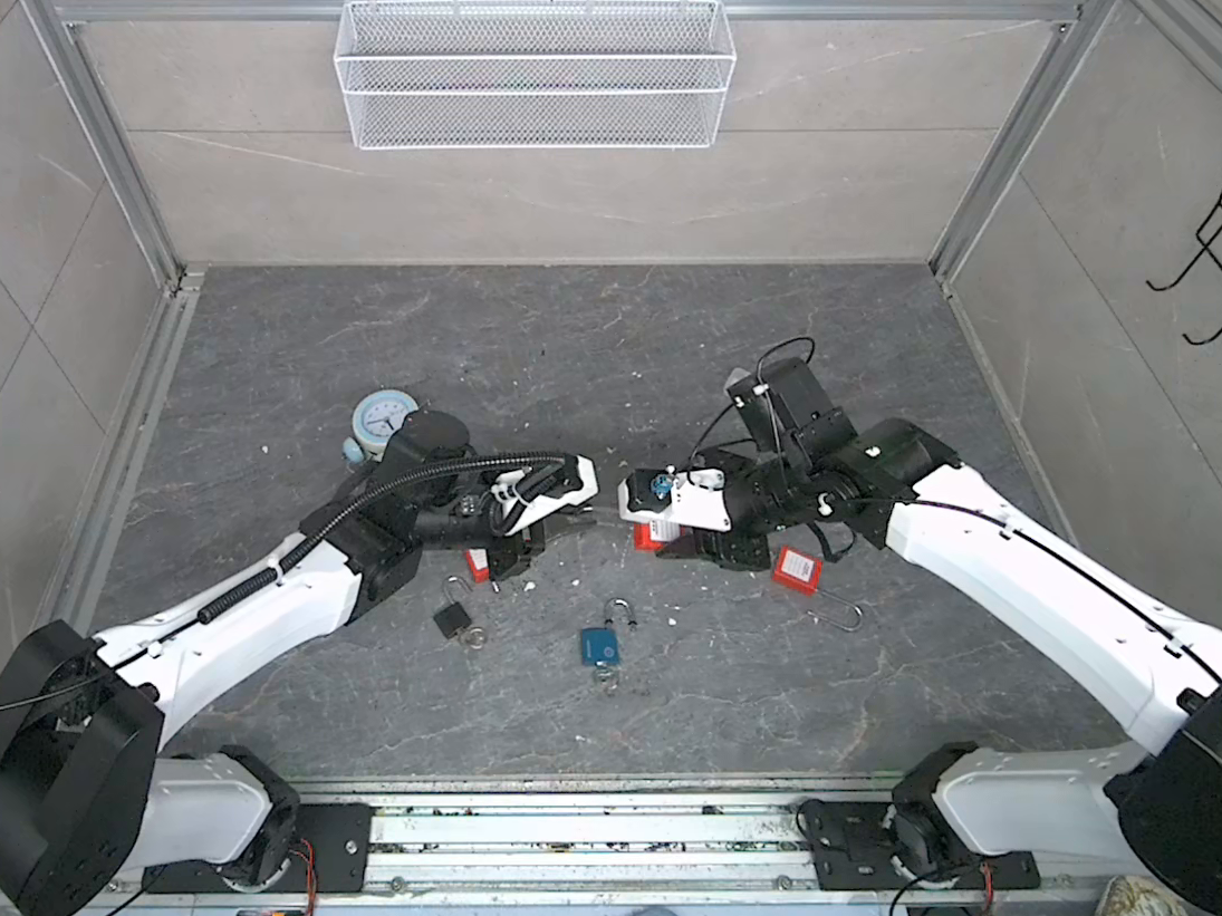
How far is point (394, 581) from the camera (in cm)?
63.1
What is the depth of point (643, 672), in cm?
85.9
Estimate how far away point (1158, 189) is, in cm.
86.8
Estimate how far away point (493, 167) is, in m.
1.141
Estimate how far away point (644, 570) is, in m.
0.931
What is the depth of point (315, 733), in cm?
82.2
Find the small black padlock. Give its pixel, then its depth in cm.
(453, 618), 89.3 cm
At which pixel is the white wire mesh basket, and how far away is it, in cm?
(626, 71), 91.8 cm
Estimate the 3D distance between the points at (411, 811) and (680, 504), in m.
0.413
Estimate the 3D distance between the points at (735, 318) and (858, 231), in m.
0.250
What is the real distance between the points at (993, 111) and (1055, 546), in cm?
77.4
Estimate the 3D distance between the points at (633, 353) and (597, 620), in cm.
38.5
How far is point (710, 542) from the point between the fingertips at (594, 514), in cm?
11.8
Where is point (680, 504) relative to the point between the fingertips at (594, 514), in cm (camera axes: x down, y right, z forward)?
-3.2, 6.0, -11.0
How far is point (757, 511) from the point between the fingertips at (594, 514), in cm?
16.5
